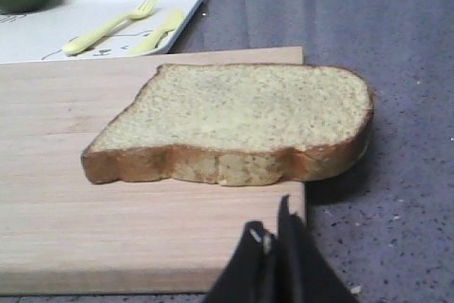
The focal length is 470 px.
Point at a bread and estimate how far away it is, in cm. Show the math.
Position in the image: (261, 123)
Endpoints: (108, 124), (369, 124)
Size in pixels = 369 - 108 = 261 px
Actual size ≈ 14.0 cm
Depth = focal length × actual size / size in pixels = 470 × 14.0 / 261 = 25.2 cm
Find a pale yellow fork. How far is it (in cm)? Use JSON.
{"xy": [77, 45], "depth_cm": 45.9}
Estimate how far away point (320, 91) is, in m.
0.27
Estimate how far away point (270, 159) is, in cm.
22.1
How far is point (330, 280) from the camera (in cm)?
8.4
